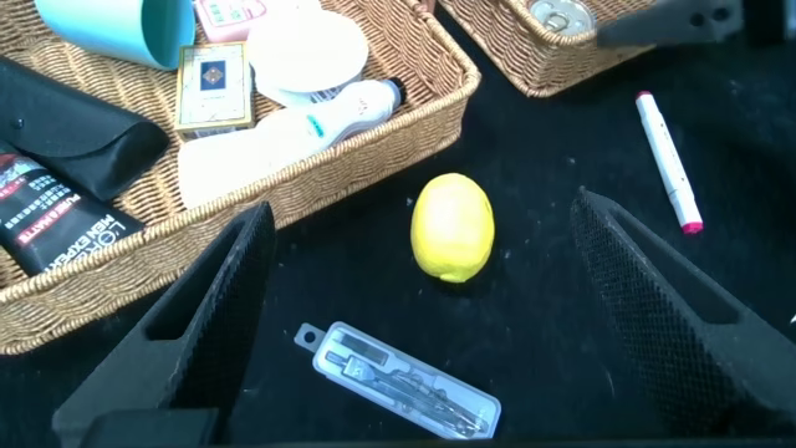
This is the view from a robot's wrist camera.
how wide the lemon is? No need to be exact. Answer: 6 centimetres
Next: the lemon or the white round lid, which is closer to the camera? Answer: The lemon
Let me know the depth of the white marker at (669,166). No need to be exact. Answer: 36 centimetres
